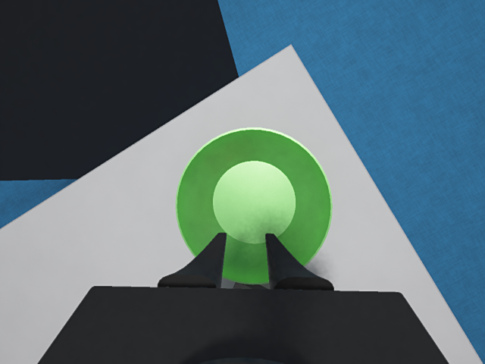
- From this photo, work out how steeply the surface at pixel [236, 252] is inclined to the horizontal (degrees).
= 48
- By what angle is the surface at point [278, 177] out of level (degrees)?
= 0
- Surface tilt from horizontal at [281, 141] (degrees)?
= 60
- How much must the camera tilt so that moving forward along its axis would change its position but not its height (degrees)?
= 85
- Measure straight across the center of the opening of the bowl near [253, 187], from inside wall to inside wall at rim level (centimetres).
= 13.7
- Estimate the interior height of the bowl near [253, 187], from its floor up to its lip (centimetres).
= 3.5
